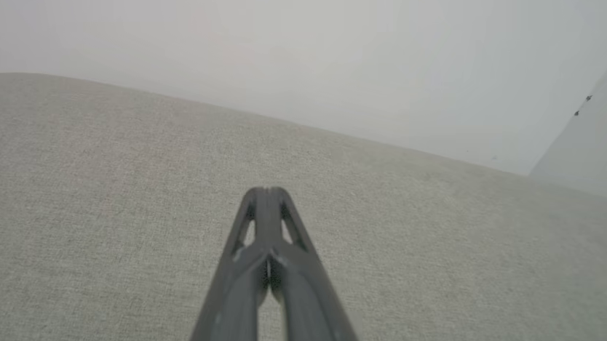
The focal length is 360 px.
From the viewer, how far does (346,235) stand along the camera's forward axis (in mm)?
316

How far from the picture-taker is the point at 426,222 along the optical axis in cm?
36.0

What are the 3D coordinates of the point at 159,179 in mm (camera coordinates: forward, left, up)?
(312, 131, -8)

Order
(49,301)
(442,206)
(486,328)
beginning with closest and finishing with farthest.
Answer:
(49,301), (486,328), (442,206)

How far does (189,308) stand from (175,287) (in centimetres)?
1.8

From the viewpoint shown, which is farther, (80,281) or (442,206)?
(442,206)

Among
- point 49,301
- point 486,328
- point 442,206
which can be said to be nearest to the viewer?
point 49,301

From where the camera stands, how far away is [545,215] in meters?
0.439

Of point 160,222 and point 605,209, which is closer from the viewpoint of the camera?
point 160,222

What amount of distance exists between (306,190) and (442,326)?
0.157m

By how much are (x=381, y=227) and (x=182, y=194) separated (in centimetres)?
18.0

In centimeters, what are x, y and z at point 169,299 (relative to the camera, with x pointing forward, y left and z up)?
(22.4, 8.5, -8.2)

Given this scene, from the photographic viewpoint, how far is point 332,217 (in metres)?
0.331

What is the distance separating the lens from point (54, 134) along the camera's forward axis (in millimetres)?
321

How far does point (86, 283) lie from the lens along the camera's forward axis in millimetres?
216

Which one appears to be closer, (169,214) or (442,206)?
(169,214)

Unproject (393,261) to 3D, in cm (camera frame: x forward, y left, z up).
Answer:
(30.5, -7.1, -7.3)

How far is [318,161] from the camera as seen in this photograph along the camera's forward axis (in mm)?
407

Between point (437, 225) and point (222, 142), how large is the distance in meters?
0.234

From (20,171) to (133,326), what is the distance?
0.175 m

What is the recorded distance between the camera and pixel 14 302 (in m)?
0.193

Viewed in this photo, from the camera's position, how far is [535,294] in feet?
1.045

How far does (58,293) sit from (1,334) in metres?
0.034
